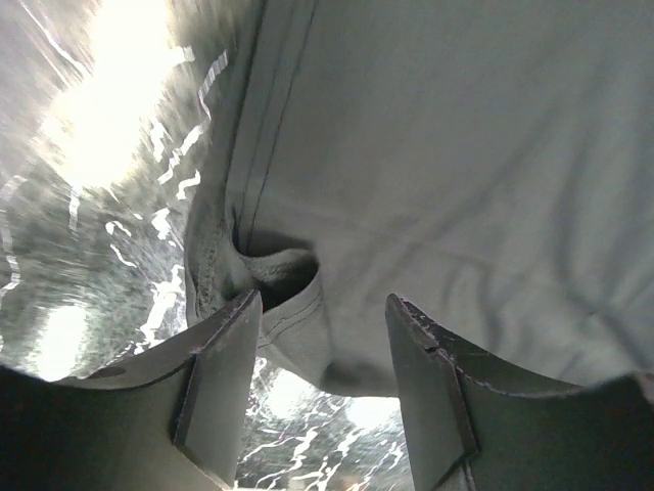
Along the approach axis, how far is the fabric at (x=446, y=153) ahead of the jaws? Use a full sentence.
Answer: Moving straight along its axis, the tool tip reaches the level of the fabric at (x=446, y=153) after 5.9 cm.
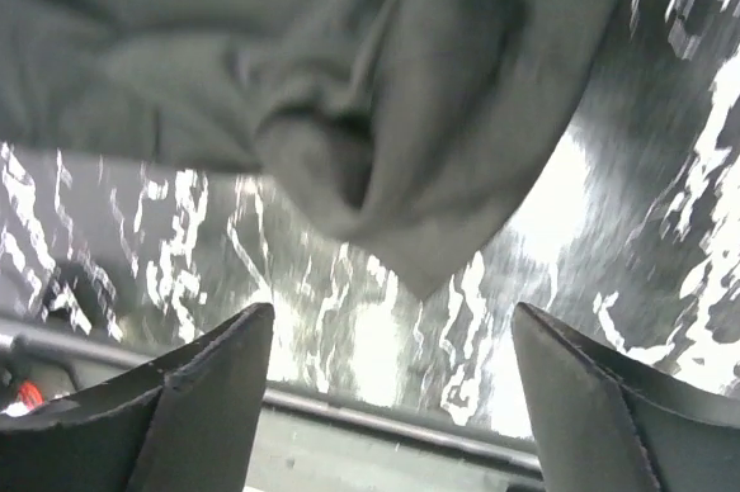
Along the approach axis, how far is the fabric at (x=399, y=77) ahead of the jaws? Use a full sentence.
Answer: Moving straight along its axis, the tool tip reaches the level of the fabric at (x=399, y=77) after 13.4 cm.
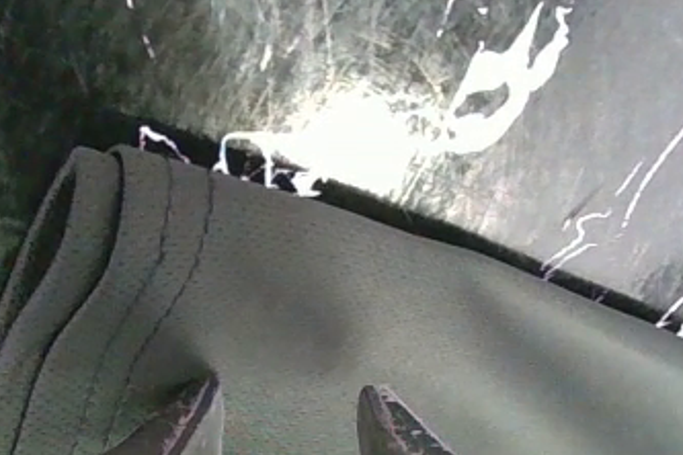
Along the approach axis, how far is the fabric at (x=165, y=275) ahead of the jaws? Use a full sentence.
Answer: Moving straight along its axis, the tool tip reaches the level of the fabric at (x=165, y=275) after 0.6 cm.
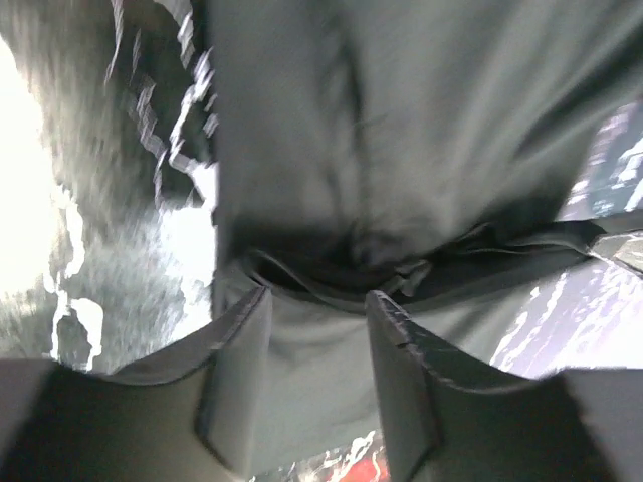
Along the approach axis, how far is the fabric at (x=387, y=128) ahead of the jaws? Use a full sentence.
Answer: Moving straight along its axis, the tool tip reaches the level of the fabric at (x=387, y=128) after 7.7 cm.
